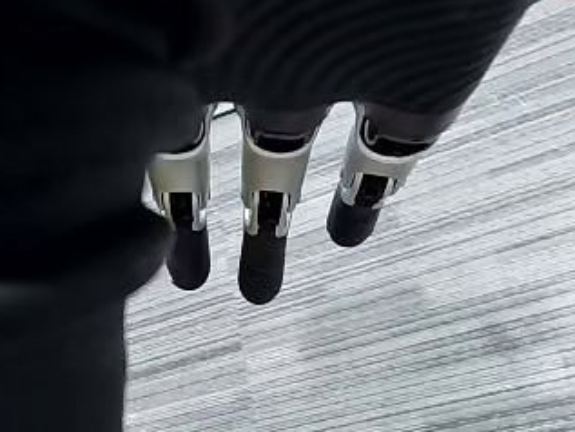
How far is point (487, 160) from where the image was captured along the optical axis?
679 millimetres

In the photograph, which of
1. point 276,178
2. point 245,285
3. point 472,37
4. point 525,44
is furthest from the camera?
point 525,44

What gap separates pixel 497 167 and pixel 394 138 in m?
0.588

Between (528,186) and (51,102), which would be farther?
(528,186)

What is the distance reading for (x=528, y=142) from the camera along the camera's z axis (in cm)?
67.6

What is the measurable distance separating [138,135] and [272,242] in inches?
4.50

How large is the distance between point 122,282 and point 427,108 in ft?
0.209

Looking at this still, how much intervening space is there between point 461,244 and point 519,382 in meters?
0.160

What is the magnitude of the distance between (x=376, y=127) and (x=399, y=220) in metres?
0.564

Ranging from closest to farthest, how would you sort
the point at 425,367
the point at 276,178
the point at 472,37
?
the point at 472,37
the point at 276,178
the point at 425,367

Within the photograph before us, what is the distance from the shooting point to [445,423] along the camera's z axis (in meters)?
0.551

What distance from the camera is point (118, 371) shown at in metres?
0.060

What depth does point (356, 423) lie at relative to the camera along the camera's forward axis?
22.48 inches

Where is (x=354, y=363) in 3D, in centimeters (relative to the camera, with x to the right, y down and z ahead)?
(7.4, 16.3, 60.3)

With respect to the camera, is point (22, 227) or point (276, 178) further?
point (276, 178)

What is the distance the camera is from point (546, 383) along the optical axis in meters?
0.546

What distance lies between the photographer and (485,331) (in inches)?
23.03

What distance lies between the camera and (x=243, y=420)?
23.81 inches

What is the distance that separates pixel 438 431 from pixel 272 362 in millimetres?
192

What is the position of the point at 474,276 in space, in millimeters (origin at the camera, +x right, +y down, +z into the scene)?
(198, 67, 616)

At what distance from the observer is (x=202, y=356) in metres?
0.658

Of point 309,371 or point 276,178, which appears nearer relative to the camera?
point 276,178

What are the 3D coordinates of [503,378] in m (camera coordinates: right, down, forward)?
(0.214, 0.163, 0.558)
